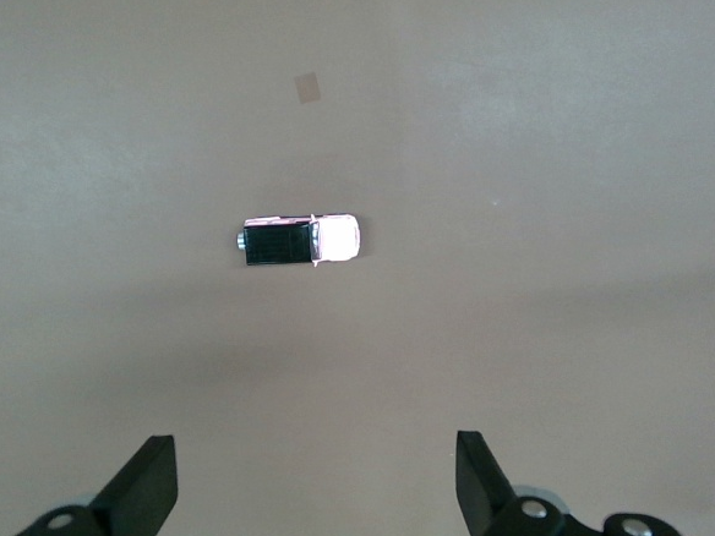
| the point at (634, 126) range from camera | 524 millimeters |
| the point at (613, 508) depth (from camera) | 617 millimeters |
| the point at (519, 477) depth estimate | 608 millimeters |
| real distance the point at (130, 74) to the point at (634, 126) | 558 millimeters |
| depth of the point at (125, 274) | 553 millimeters |
